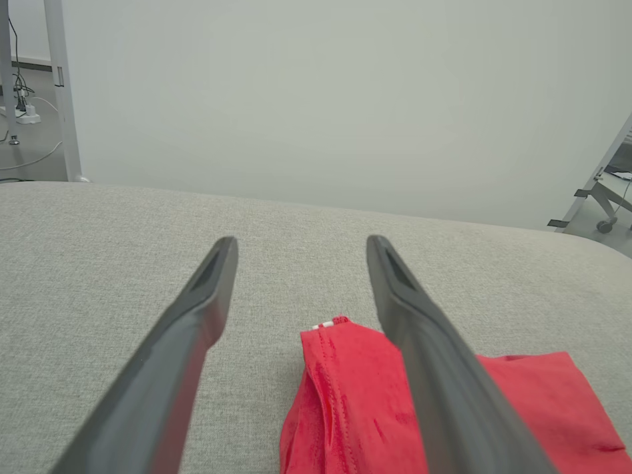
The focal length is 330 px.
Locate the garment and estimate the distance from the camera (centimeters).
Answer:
(348,409), 18.0 centimeters

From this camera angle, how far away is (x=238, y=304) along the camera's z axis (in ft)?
0.904

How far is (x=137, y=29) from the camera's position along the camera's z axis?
20.17 inches

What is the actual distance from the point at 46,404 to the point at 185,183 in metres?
0.564

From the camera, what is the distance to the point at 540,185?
0.835 metres

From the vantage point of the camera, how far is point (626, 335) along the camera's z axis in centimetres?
37.1

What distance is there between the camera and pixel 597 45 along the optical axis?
0.659 metres

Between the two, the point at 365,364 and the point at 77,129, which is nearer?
the point at 365,364

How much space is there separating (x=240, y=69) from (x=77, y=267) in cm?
46.1

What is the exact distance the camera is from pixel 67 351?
0.207m

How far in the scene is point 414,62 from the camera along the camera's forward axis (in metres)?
0.622

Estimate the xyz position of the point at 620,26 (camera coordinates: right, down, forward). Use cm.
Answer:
(60.8, -41.8, 64.3)

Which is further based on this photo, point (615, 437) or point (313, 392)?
point (615, 437)

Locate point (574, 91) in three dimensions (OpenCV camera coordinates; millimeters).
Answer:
(549, -311, 706)

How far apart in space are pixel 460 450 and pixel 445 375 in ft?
0.043

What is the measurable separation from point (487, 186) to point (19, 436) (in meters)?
0.897

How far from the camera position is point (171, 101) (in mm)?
587

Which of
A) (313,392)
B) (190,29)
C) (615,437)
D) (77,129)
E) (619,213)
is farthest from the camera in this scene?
(619,213)
